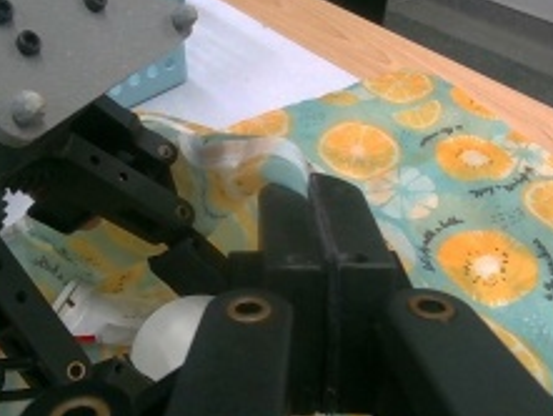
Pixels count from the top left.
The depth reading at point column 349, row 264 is 8.1 centimeters.
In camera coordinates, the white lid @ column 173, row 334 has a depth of 17.1 centimeters.
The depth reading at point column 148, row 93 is 38.8 centimeters.
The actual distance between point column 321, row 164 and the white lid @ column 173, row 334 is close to 18.8 centimeters.
